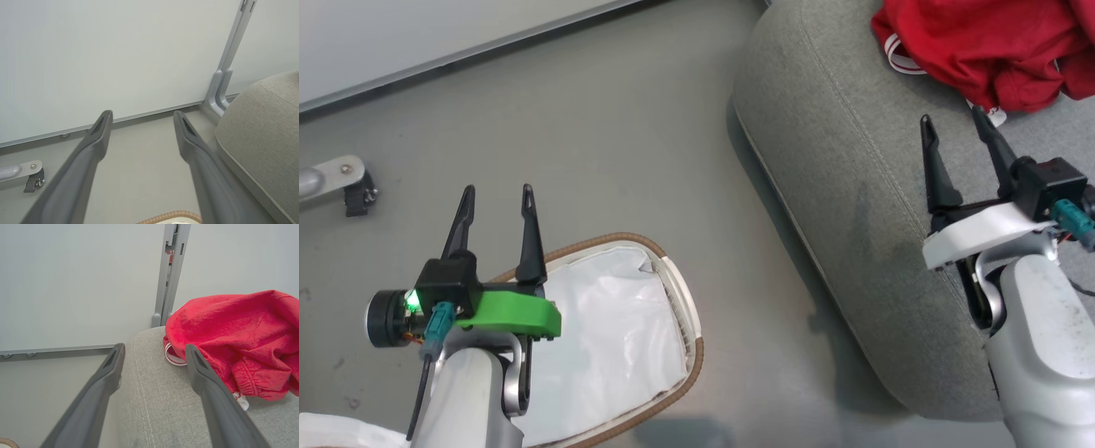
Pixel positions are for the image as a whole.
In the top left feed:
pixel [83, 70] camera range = 42.7 centimeters.
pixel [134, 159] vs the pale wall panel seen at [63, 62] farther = Pixel [134, 159].
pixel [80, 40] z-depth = 37.5 centimeters.
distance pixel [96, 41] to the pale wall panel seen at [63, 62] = 10.7 centimeters.
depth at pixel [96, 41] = 39.6 centimeters.
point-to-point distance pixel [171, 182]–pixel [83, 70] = 44.9 centimeters.
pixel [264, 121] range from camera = 37.2 centimeters.
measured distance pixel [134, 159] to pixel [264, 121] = 40.5 centimeters.
